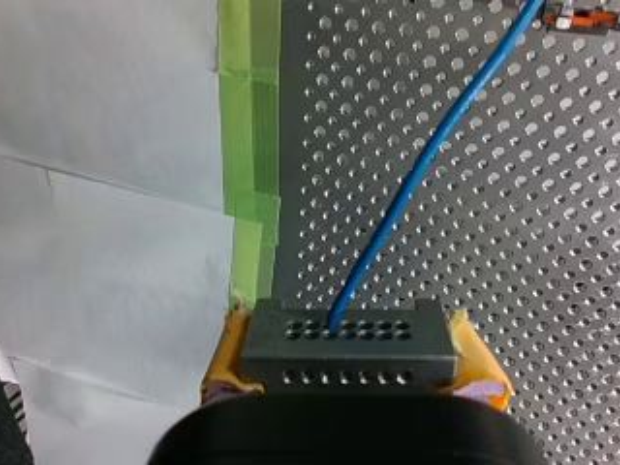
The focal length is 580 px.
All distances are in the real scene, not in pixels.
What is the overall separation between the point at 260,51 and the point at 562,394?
1.258ft

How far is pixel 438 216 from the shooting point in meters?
0.468

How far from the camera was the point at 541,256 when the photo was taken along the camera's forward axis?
45.7 cm

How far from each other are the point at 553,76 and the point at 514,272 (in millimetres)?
154

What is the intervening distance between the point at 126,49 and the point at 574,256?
1.301 feet

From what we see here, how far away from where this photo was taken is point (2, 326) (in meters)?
0.677

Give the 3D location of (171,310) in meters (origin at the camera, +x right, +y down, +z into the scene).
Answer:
(-0.137, 0.078, 0.584)

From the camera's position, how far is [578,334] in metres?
0.472

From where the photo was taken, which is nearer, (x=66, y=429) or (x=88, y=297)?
(x=88, y=297)

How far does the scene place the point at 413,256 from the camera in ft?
1.595

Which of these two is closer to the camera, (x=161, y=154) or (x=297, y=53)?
(x=297, y=53)

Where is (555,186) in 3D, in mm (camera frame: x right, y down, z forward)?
(185, -34, 435)

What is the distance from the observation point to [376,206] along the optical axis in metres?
0.478

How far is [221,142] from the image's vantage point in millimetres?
495

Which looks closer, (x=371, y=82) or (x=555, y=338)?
(x=371, y=82)

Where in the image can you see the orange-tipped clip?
(595, 18)

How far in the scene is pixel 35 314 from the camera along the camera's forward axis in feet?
2.136

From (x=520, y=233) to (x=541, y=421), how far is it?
0.601 feet
